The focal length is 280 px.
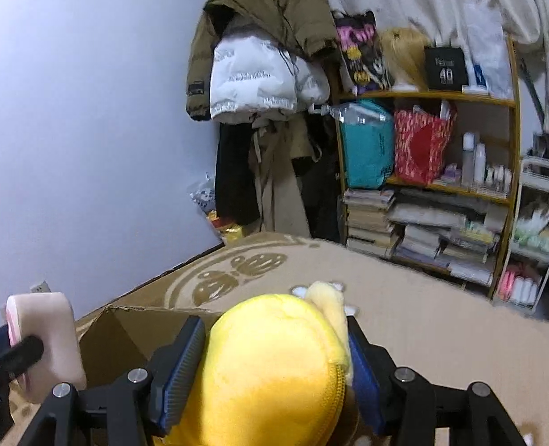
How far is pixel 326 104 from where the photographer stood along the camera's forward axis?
93.9cm

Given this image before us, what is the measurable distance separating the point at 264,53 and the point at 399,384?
912mm

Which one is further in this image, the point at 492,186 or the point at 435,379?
the point at 492,186

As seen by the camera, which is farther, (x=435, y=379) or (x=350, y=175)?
(x=350, y=175)

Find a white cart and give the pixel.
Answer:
(540, 231)

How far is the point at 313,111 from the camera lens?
37.39 inches

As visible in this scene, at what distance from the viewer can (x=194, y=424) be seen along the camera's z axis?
0.069m

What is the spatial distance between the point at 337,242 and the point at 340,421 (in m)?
1.167

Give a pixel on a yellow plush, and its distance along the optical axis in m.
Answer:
(268,387), 0.074 m

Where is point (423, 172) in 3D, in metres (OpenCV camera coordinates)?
(0.514, -0.185, 0.848)

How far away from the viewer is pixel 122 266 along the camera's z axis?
1093 mm

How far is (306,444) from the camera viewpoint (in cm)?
6.3

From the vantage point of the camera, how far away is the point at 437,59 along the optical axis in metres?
0.661

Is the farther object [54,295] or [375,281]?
[375,281]

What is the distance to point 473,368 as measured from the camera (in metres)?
0.222

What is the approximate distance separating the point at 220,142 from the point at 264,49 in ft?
1.475

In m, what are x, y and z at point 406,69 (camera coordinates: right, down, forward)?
(0.457, -0.548, 0.774)

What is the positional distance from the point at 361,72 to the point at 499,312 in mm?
877

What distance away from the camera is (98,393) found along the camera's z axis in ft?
0.191
